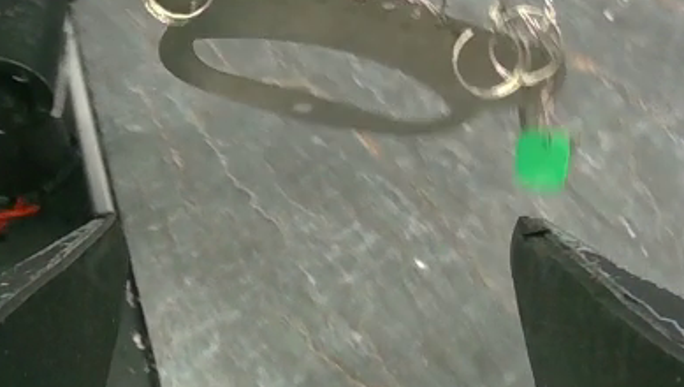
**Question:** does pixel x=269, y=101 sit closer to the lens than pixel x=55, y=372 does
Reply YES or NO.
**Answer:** NO

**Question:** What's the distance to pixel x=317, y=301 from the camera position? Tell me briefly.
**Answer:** The camera is separated from pixel x=317, y=301 by 43.9 centimeters.

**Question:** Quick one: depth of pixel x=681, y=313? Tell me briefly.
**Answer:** Pixel x=681, y=313 appears at a camera distance of 9.8 centimeters.

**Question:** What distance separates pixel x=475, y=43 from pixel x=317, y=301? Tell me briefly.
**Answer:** distance from pixel x=475, y=43 to pixel x=317, y=301 is roughly 23.4 centimeters

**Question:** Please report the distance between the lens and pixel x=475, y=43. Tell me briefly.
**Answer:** Pixel x=475, y=43 appears at a camera distance of 23.9 centimeters.

